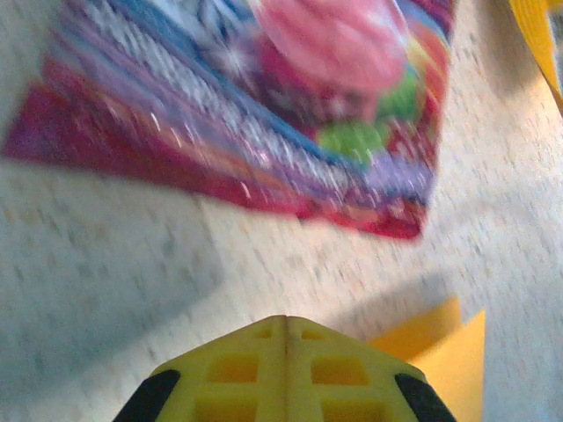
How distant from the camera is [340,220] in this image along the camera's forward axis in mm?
120

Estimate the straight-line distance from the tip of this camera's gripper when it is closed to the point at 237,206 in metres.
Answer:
0.04

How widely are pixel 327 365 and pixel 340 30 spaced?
0.283ft

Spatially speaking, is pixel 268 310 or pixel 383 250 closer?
pixel 268 310

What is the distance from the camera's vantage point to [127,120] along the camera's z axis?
0.248ft

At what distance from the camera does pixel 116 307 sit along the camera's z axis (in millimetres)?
94

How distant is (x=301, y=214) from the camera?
0.11 meters

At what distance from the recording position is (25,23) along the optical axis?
81mm

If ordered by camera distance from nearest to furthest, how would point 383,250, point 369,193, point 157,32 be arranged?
point 157,32
point 369,193
point 383,250

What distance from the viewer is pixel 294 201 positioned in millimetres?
104

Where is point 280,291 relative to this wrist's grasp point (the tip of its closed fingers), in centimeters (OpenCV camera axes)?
(-0.2, -0.6, 2.6)

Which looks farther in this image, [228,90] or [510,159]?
[510,159]

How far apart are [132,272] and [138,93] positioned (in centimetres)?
4.9

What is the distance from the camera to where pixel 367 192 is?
11.3cm

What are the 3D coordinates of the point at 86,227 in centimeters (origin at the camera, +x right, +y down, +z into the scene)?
(-5.1, 0.4, 9.0)

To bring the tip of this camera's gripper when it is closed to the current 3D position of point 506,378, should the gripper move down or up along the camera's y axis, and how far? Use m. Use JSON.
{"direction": "down", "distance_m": 0.062}

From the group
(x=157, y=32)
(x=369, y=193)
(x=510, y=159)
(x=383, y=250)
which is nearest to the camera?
(x=157, y=32)

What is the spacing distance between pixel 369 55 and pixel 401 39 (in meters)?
0.01

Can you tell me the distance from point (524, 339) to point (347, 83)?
20.1 cm

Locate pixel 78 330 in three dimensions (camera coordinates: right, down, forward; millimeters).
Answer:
(-54, 32, 90)

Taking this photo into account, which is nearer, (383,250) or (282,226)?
(282,226)

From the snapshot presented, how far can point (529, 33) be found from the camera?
0.16 m

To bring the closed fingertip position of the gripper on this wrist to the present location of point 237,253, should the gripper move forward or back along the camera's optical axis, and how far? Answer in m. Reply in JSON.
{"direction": "forward", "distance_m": 0.018}

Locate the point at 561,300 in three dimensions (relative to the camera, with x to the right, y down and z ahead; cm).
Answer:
(18.6, 5.9, 22.4)

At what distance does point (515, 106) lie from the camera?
7.40 inches

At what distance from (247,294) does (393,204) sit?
0.06 meters
